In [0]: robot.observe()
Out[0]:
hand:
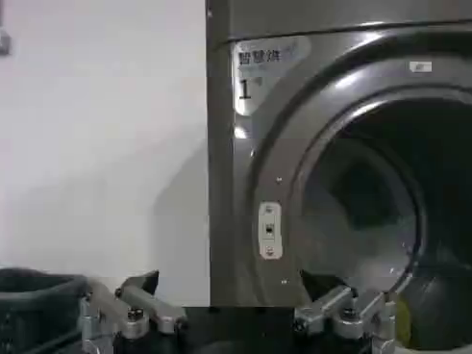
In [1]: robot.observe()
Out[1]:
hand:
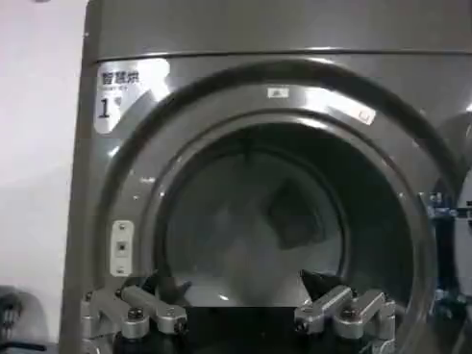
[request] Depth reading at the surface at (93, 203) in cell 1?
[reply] The surface at (93, 203) in cell 1 is at a depth of 12.4 centimetres.
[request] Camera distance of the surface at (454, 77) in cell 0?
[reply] In camera coordinates, the surface at (454, 77) in cell 0 has a depth of 15.0 centimetres.
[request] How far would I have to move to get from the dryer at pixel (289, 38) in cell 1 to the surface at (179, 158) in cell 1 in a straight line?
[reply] Measured in 3D, the distance from the dryer at pixel (289, 38) in cell 1 to the surface at (179, 158) in cell 1 is 6.9 centimetres.
